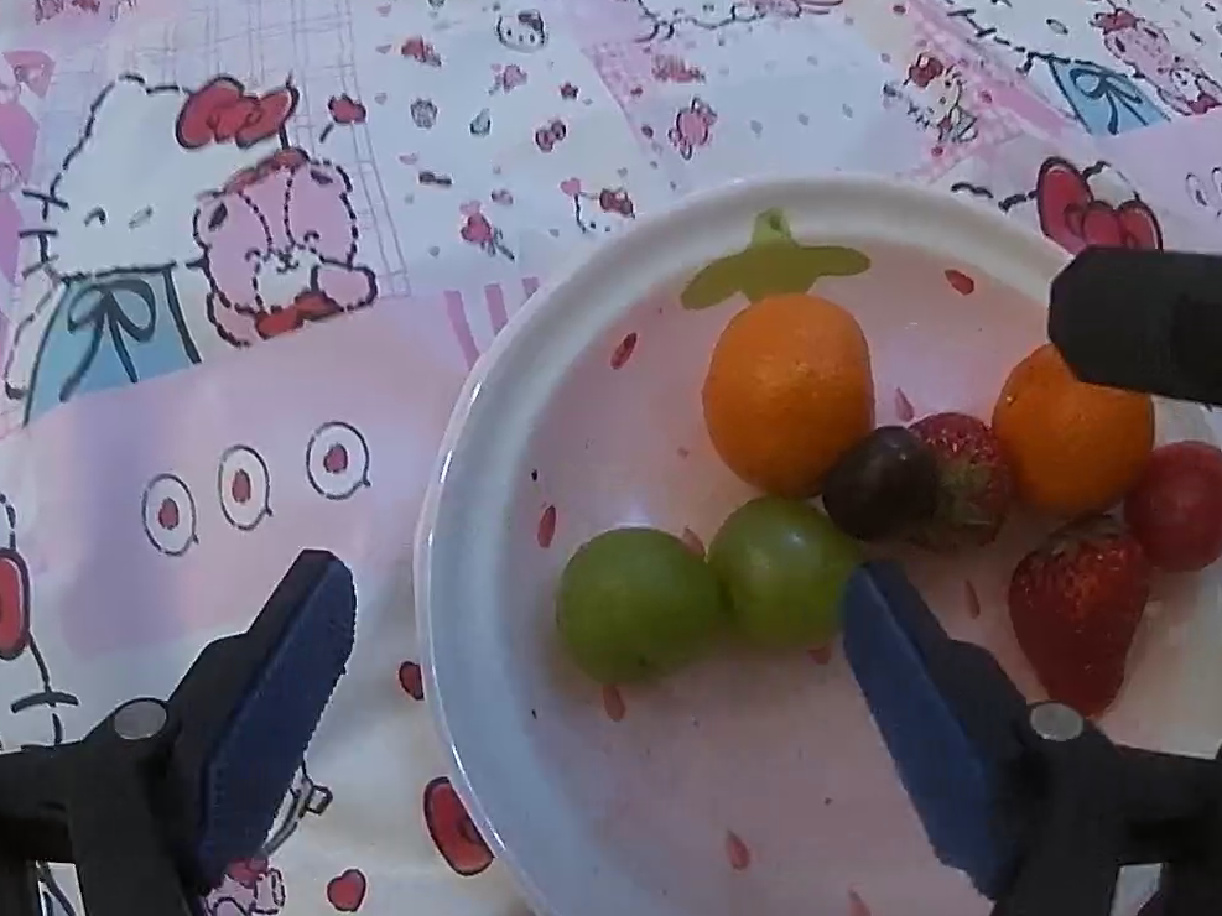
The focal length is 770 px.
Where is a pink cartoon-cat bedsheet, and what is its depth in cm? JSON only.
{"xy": [154, 209], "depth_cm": 18.7}
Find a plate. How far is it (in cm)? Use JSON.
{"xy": [717, 829], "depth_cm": 13.5}
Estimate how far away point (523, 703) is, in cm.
13.6
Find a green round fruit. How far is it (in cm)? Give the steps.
Position in the image: (641, 607)
Opposite edges: (557, 628), (715, 576)
Span in pixels = √((715 - 557)² + (628 - 576)²) = 166 px
Actual span ≈ 3.1 cm
Depth = focal length × actual span / span in pixels = 770 × 3.1 / 166 = 14.4 cm
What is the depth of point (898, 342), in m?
0.186
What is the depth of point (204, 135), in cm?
20.5
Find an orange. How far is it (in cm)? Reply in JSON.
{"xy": [786, 394], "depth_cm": 14.7}
